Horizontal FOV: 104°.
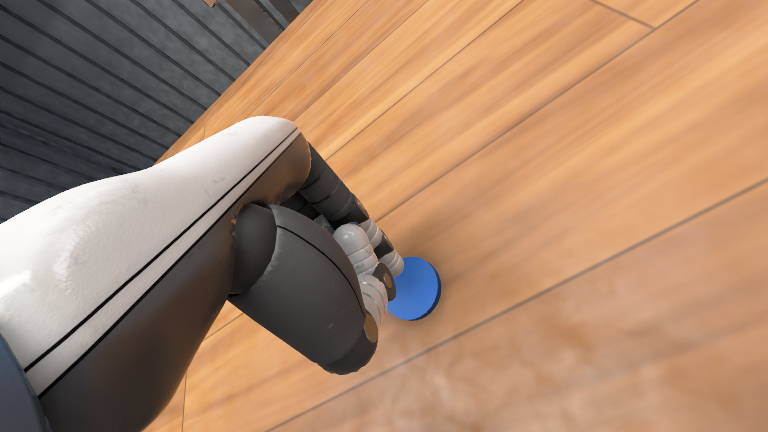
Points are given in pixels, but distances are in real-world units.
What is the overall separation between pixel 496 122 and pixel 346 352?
0.846 feet

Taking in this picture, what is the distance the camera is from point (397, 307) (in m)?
0.266

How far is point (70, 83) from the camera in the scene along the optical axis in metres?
2.125

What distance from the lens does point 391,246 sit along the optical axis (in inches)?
8.78

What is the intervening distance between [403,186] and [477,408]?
208 millimetres

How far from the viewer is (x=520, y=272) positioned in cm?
23.1

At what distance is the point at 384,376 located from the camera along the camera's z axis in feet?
0.843

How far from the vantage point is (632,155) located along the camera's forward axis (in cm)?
22.0

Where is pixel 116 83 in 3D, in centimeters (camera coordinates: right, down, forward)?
(-196.7, -97.4, 221.0)

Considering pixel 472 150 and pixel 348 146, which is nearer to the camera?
pixel 472 150

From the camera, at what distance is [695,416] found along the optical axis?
0.520 ft

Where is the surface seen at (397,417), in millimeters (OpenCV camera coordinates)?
(11, 160, 239)

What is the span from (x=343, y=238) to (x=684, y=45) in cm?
29.6

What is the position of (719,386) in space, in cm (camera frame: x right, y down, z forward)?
(17.6, 9.0, 15.8)

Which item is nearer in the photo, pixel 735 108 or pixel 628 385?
pixel 628 385

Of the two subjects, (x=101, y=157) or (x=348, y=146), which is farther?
(x=101, y=157)

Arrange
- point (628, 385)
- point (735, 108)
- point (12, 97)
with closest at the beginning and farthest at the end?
point (628, 385), point (735, 108), point (12, 97)

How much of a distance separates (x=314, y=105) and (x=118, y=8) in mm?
2405

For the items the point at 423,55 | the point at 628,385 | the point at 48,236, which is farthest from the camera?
the point at 423,55

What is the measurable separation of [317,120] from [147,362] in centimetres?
44.8

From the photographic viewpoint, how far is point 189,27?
2.095m

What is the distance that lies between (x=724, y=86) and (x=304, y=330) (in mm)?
309

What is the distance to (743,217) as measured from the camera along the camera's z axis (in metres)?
0.177
